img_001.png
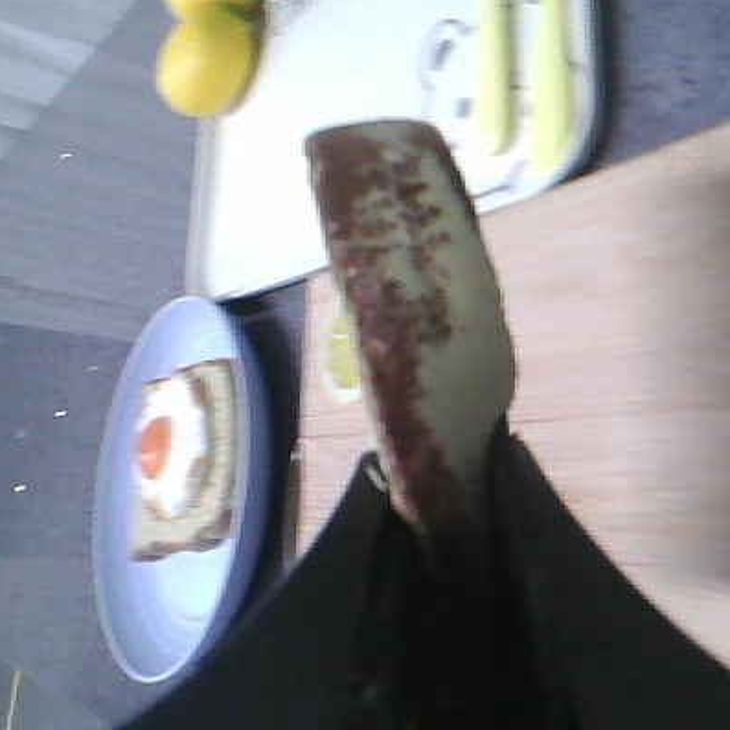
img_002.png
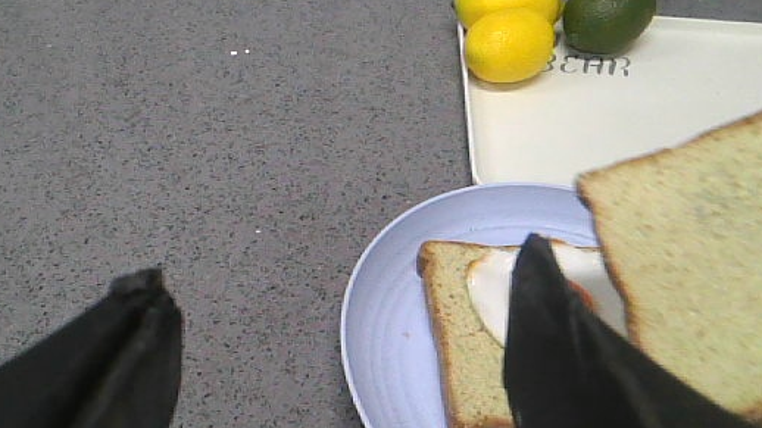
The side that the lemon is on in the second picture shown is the right.
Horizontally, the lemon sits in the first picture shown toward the left.
